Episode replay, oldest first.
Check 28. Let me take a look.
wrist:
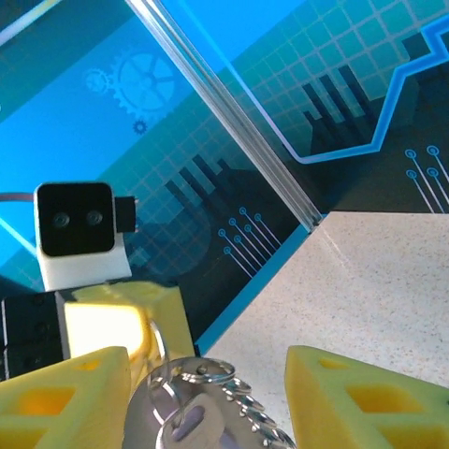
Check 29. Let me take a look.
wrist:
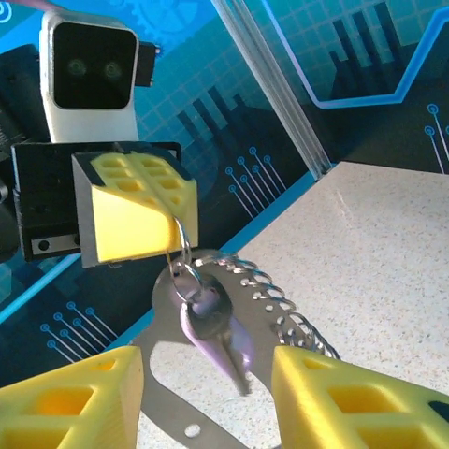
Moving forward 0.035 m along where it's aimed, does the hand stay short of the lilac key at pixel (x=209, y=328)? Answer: yes
